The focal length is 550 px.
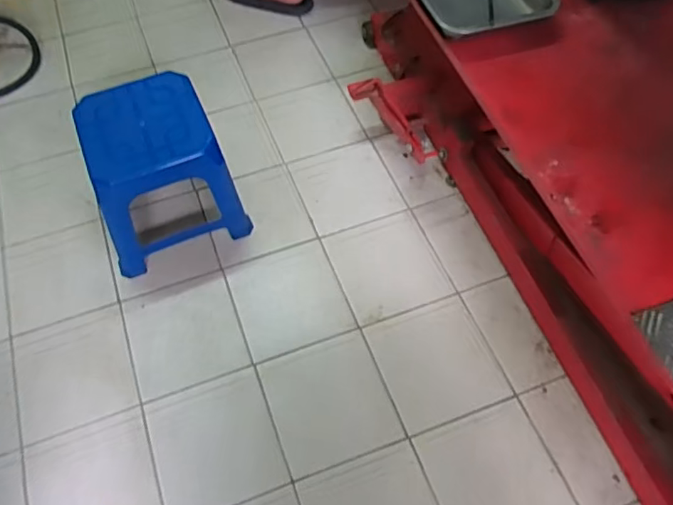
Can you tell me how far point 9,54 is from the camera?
1.324m

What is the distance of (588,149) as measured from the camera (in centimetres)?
82.6

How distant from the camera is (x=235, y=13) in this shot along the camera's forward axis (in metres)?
1.438

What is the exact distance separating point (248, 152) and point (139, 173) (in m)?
0.394

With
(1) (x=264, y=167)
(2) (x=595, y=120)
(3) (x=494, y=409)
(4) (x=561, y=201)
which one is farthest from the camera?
(1) (x=264, y=167)

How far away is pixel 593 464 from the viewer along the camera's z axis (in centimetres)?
92.8

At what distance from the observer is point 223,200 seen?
0.986 meters

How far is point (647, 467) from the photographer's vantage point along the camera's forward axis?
0.872 m

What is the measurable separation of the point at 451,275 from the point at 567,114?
1.170ft

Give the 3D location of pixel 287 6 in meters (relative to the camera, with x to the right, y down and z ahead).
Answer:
(-0.133, -0.661, 1.429)

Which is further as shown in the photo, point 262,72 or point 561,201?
point 262,72

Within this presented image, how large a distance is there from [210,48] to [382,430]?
3.325 ft

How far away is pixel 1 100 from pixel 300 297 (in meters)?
0.889

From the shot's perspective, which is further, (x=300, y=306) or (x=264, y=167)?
(x=264, y=167)

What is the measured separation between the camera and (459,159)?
113.6 cm

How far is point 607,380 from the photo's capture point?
0.947 metres

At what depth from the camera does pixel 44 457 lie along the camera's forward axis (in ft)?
2.852

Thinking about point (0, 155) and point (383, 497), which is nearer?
point (383, 497)

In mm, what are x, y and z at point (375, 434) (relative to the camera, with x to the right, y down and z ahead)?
(61, 296, 932)

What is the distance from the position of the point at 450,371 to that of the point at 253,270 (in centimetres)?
40.6

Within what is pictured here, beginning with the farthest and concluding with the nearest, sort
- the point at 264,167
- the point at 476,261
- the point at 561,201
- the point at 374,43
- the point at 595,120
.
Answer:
the point at 374,43
the point at 264,167
the point at 476,261
the point at 595,120
the point at 561,201

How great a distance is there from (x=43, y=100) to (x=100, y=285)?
503mm

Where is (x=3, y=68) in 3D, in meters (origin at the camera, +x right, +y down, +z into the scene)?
(-0.847, -0.466, 1.304)
